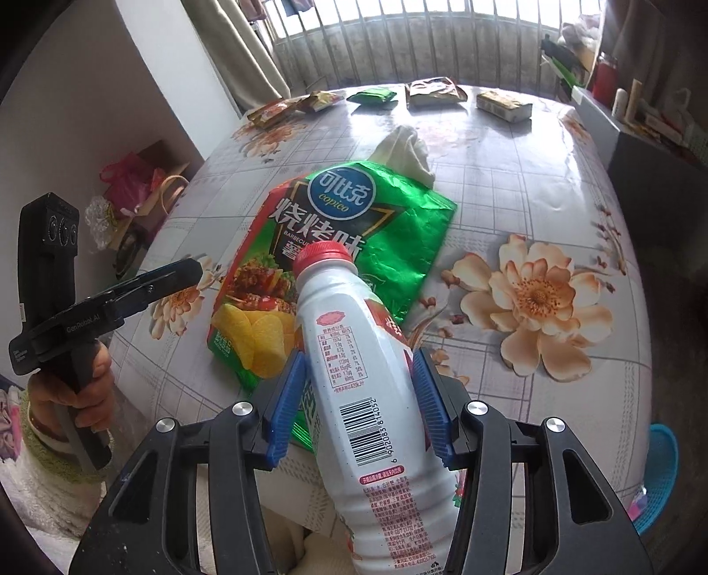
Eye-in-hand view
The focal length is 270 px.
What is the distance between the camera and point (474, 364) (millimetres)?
147 mm
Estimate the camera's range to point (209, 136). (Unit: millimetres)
830 mm
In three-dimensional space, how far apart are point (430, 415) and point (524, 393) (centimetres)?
8.5 cm
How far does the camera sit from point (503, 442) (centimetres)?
6.0 cm
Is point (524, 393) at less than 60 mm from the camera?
no
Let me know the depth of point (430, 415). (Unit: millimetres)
86 mm
